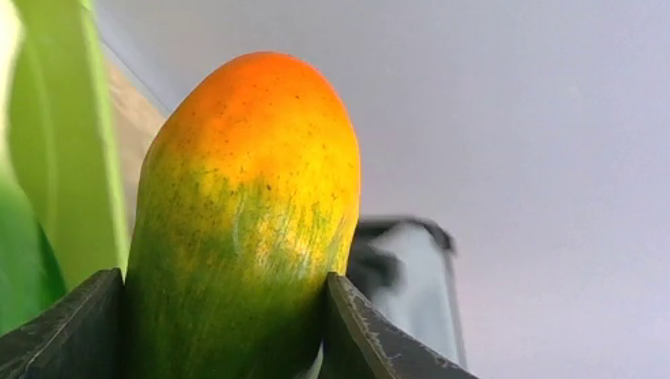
Work out how far point [303, 362] is from the camera's viewpoint. A rough figure will do. -> 13 cm
Please tell me the depth of point [439, 90] as seen from the camera. A rough figure will do. -> 47 cm
50 cm: is point [404, 7] farther than that from the camera? Return a boolean. -> false
Find the distance between point [256, 295] and the camera. A rough figure will do. -> 12 cm
Depth reading at point [269, 185]? A rough figure will do. -> 12 cm
Where along the depth axis is point [235, 347], counting from the camera? A rough figure will do. -> 12 cm
distance camera point [290, 275]
A rough figure will do. -> 12 cm
So how far is point [269, 185] from point [439, 90]? A rough figure will do. -> 37 cm
